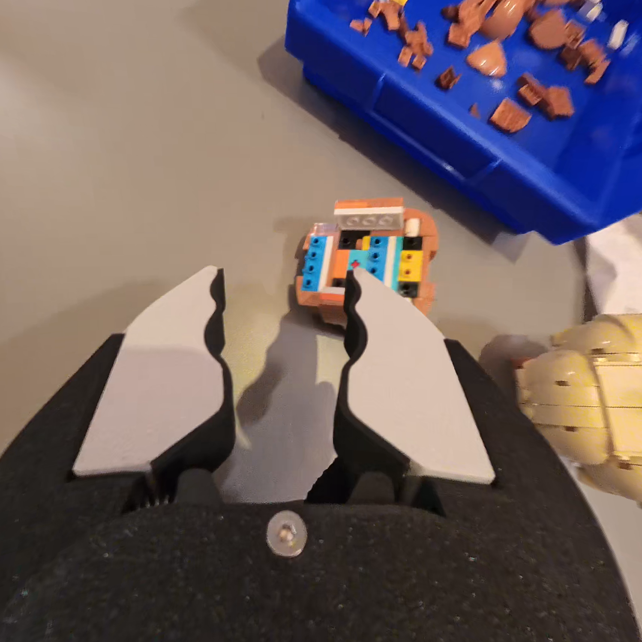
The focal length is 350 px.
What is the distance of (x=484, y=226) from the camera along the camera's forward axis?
0.789ft

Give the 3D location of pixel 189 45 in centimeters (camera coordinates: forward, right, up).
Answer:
(20.5, -8.8, 18.4)

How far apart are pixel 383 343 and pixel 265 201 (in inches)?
5.58

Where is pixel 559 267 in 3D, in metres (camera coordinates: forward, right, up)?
(0.250, 0.159, 0.039)

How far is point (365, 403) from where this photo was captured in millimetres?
78

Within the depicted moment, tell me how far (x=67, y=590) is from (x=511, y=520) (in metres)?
0.065

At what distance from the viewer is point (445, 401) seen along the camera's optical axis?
0.264 ft

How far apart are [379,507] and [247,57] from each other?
10.59 inches

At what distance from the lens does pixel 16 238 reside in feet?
0.520

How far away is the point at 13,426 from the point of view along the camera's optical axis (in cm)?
14.6

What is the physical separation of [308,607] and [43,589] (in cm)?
3.4

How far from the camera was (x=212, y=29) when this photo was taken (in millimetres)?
212

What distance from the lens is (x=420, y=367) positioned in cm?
8.8

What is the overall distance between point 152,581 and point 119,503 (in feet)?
0.050

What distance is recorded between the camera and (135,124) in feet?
0.610

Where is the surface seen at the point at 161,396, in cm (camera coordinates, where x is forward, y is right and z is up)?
(7.3, -3.5, -1.6)

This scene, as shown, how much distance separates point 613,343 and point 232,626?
17.8 cm

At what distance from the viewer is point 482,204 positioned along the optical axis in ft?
0.774
